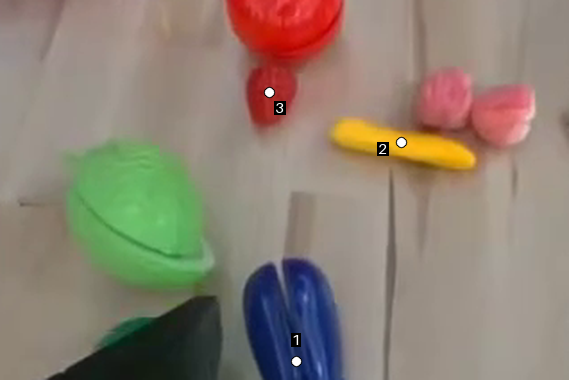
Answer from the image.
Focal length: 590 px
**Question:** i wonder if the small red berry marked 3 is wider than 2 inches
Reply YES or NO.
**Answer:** NO

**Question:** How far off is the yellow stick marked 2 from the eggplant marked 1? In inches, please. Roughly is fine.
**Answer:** around 4 inches

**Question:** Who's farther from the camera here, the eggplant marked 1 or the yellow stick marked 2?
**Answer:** the yellow stick

